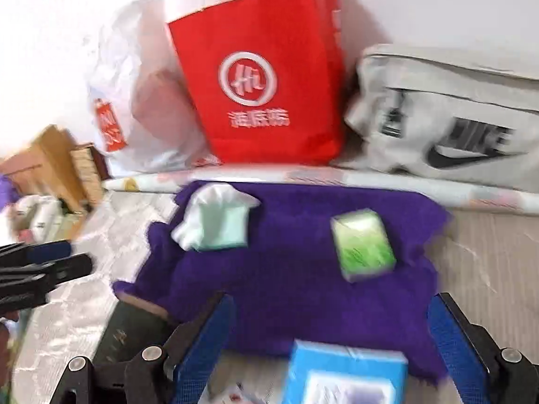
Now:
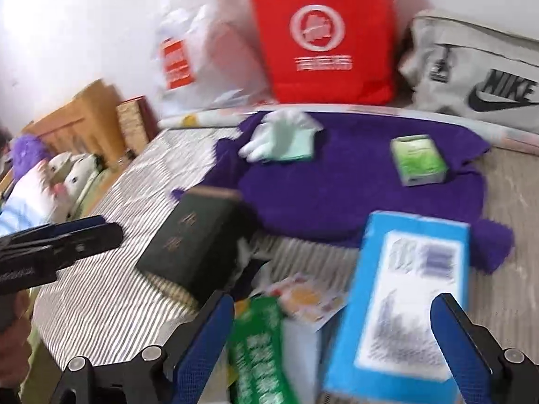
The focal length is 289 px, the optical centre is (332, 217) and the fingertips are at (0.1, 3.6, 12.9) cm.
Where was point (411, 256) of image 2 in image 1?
out of view
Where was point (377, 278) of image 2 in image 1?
out of view
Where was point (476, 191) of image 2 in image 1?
[427, 287]
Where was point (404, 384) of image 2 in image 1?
out of view
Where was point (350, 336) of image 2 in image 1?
out of view
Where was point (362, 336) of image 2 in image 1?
out of view
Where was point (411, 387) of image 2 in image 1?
out of view
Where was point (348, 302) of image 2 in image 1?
out of view
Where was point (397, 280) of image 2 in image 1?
out of view
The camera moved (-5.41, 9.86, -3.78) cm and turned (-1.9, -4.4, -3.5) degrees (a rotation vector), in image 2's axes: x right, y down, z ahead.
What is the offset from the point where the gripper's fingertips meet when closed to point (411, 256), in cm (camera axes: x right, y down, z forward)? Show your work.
In image 1: out of view, so can't triangulate
Depth: about 22.1 cm
Right of the camera: about 6.3 cm
Down from the camera: about 3.0 cm
From the fingertips = (right, down, depth) - fingertips = (6.3, 3.0, 22.1) - (0.1, 3.6, 12.9) = (6.2, -0.6, 9.2) cm
Between the fingers? no
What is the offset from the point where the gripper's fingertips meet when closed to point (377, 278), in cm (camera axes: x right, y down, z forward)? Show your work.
In image 1: out of view, so can't triangulate
Depth: about 21.3 cm
Right of the camera = (x - centre x) * depth / focal length = (377 - 332) * 21.3 / 289 = 3.3 cm
Down from the camera = (y - centre y) * depth / focal length = (278 - 217) * 21.3 / 289 = 4.5 cm
From the fingertips = (right, down, depth) - fingertips = (3.3, 4.5, 21.3) - (0.1, 3.6, 12.9) = (3.2, 0.9, 8.4) cm
Between the fingers? no
